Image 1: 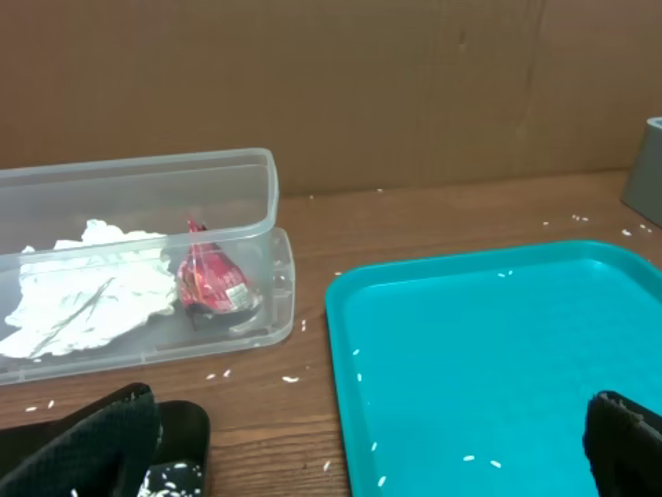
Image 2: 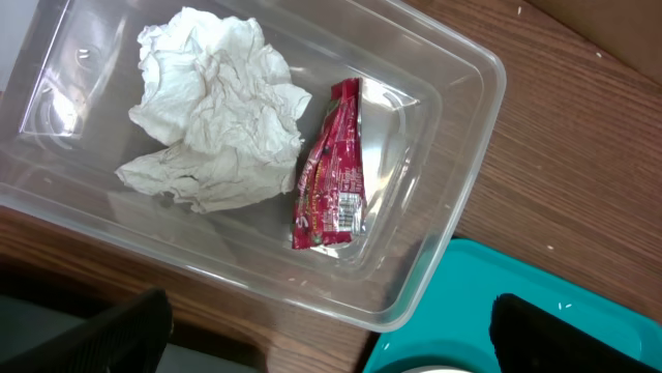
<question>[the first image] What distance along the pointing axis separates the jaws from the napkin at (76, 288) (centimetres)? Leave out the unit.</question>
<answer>20.3</answer>
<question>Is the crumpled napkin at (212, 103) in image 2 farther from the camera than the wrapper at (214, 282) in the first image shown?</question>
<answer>no</answer>
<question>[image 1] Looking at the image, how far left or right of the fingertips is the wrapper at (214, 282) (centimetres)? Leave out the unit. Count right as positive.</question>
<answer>-11.7</answer>
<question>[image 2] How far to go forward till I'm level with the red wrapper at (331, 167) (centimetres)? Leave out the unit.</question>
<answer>17.2</answer>
